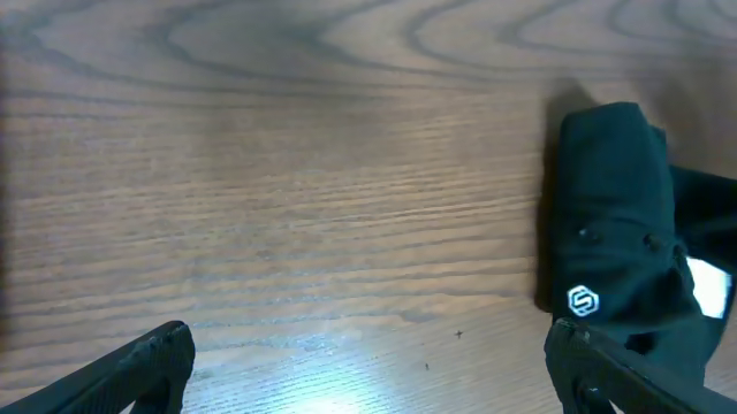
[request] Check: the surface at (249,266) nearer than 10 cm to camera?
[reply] no
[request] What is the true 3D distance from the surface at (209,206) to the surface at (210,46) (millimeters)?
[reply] 124 mm
